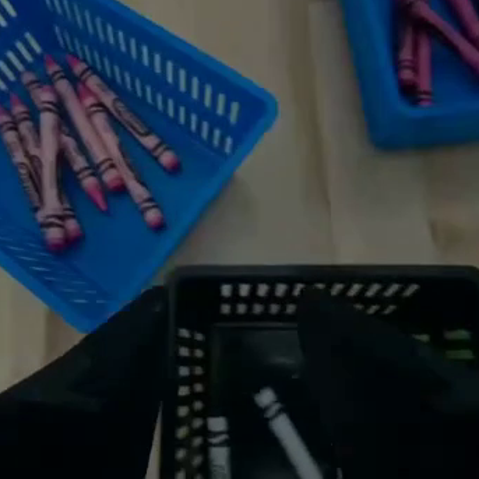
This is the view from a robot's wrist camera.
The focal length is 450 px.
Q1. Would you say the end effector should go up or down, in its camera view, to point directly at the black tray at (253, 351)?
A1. Head down to aim at the black tray at (253, 351).

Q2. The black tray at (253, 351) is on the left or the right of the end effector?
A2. That's right.

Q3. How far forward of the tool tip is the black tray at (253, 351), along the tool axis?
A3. Around 7.4cm forward.

